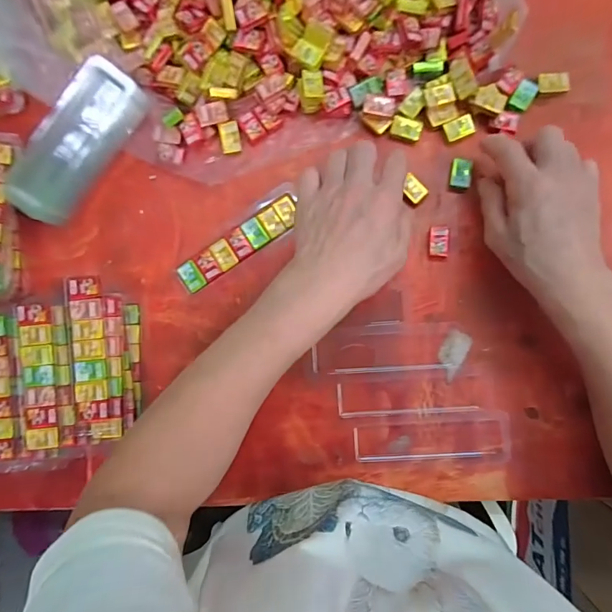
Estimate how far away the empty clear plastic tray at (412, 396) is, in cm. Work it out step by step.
Edges: (336, 396), (484, 389)
Physical size: about 13.0 cm
Size in the image = sqrt((484 - 336)^2 + (396 - 389)^2) = 148 px
Focal length: about 420 px
Distance from the camera = focal length * physical size / size in the image = 420 * 13.0 / 148 = 36.9 cm
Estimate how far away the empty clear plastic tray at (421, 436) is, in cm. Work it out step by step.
Edges: (352, 439), (509, 433)
Physical size: about 13.6 cm
Size in the image = sqrt((509 - 352)^2 + (439 - 433)^2) = 157 px
Distance from the camera = focal length * physical size / size in the image = 420 * 13.6 / 157 = 36.4 cm
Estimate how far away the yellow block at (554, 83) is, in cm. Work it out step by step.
Edges: (537, 83), (570, 83)
Physical size: about 2.8 cm
Size in the image = 570 - 537 = 33 px
Distance from the camera = focal length * physical size / size in the image = 420 * 2.8 / 33 = 35.6 cm
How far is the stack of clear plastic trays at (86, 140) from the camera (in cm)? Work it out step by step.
Edges: (125, 73), (22, 214)
Physical size: about 15.2 cm
Size in the image = sqrt((125 - 22)^2 + (214 - 73)^2) = 175 px
Distance from the camera = focal length * physical size / size in the image = 420 * 15.2 / 175 = 36.5 cm
